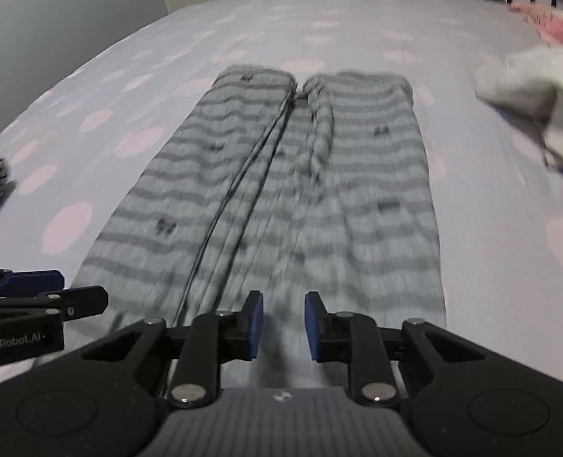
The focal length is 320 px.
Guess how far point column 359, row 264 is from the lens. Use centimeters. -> 22.4 centimeters
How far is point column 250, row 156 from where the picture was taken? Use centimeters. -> 31.8 centimeters
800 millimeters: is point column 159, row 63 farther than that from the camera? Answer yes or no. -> No
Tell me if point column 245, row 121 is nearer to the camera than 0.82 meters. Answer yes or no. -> Yes
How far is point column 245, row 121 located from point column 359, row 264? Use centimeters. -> 22.0 centimeters
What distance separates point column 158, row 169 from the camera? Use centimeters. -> 32.4 centimeters
